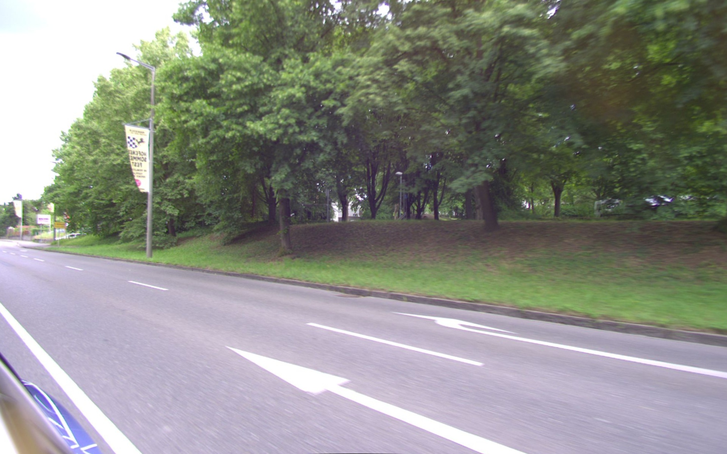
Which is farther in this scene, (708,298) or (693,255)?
(693,255)

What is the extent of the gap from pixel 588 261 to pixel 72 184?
4515 centimetres

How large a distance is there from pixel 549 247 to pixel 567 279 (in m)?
2.31

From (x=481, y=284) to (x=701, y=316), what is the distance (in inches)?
170

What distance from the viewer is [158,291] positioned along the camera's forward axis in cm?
1032

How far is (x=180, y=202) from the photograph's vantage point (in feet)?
95.2

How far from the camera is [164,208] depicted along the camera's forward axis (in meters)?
26.3

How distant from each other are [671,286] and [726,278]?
1147 millimetres

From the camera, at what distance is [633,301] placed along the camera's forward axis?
6.90m

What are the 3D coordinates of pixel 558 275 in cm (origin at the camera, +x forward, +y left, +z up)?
(1006, -534, -128)

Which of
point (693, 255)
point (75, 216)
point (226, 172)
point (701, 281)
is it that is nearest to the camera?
point (701, 281)

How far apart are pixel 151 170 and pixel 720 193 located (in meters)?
30.9

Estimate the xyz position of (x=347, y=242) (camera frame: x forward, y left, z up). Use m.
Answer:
(17.73, 0.50, -0.78)

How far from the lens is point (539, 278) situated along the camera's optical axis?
9.79 meters

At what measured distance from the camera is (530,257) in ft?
38.2

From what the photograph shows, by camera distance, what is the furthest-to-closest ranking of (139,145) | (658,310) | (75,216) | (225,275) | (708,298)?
1. (75,216)
2. (139,145)
3. (225,275)
4. (708,298)
5. (658,310)

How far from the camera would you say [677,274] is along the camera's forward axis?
8672 mm

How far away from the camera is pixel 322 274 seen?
12429 mm

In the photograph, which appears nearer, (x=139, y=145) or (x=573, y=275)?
(x=573, y=275)

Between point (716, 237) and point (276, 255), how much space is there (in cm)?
1560

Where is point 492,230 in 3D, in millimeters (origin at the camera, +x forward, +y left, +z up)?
(14104, -5017, -174)

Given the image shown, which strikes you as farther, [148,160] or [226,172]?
[148,160]

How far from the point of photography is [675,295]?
741 cm
